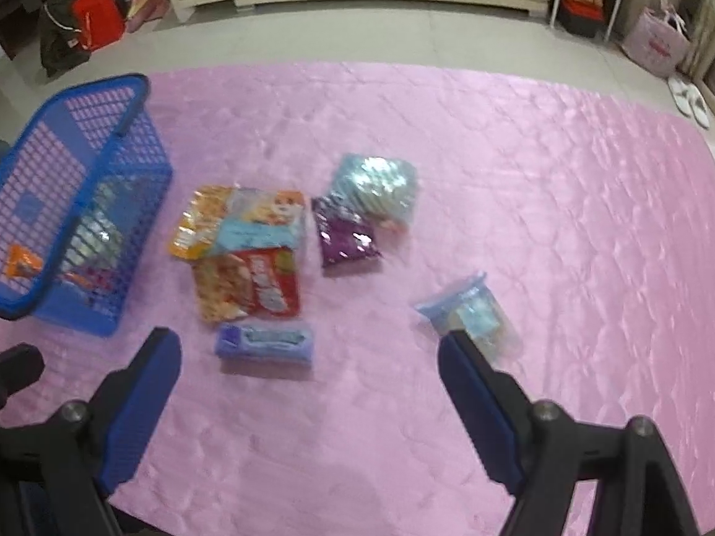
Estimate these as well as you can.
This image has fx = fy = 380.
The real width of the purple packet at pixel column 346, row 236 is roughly 4.7 centimeters.
